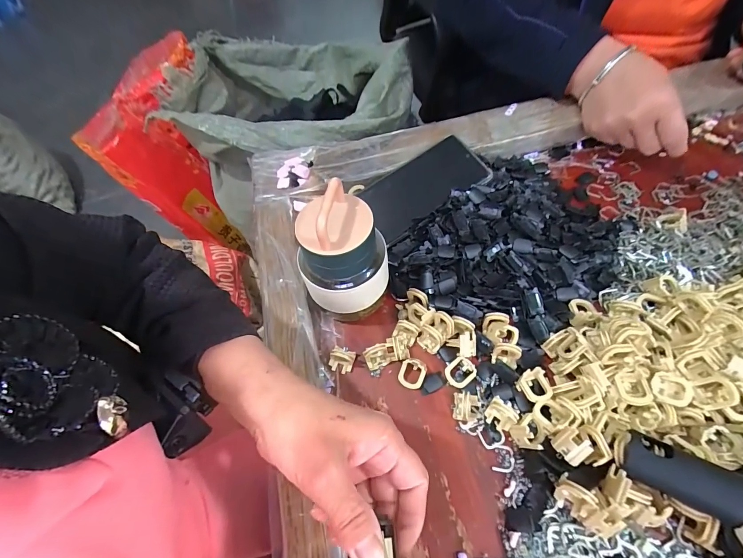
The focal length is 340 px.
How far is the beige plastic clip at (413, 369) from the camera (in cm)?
30.0
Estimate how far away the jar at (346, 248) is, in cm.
28.6
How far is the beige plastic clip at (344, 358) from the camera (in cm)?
30.8
